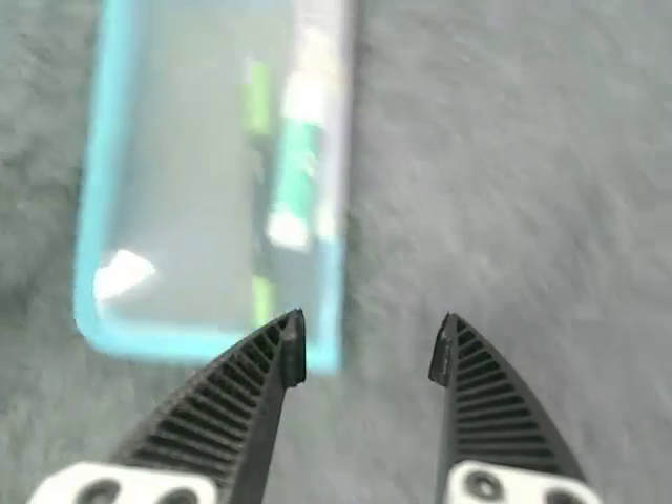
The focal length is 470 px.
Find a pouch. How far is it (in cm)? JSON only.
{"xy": [189, 211], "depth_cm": 25.0}
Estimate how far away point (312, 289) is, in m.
0.255
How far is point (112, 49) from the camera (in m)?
0.259
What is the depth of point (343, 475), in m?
0.242
